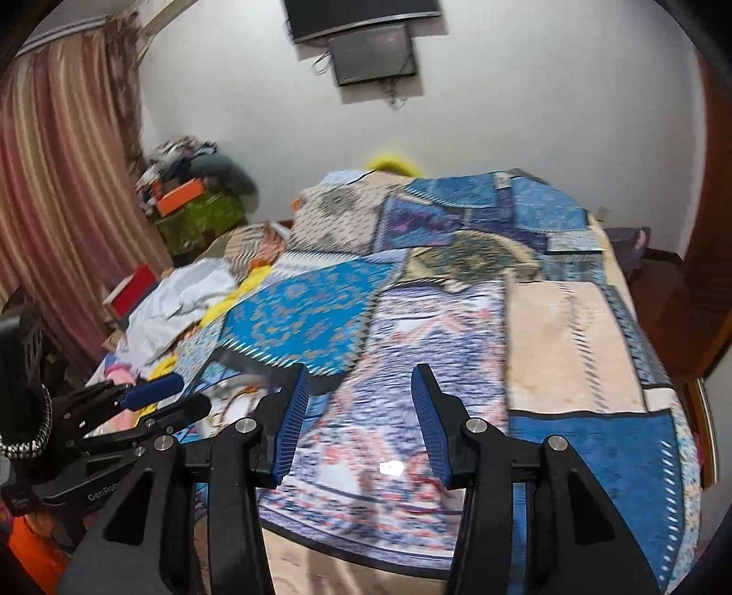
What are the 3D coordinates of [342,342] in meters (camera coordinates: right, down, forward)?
(-0.017, 0.047, 0.338)

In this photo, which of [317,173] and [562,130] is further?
[317,173]

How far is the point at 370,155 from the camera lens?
1.358m

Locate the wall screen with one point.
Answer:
[375,55]

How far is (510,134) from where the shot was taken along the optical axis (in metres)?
1.057

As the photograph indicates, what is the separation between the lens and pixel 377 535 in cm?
13.8

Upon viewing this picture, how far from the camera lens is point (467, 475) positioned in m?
0.061

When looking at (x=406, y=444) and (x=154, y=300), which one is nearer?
(x=406, y=444)

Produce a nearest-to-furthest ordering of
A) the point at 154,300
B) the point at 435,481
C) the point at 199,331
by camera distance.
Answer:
the point at 435,481
the point at 199,331
the point at 154,300

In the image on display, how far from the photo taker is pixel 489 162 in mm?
1195

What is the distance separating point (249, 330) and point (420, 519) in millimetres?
314

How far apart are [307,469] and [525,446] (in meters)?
0.178

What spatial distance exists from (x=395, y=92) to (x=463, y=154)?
46.2 centimetres

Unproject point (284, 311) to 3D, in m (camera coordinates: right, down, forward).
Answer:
(-0.104, 0.011, 0.400)

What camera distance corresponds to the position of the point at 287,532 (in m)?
0.142

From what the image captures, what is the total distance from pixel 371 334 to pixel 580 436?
0.255 metres

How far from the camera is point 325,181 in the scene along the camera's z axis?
76.1 centimetres

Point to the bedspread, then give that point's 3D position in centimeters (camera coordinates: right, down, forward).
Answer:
(572, 343), at (23.7, 4.5, 24.3)

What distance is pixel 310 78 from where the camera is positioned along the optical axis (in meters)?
1.114
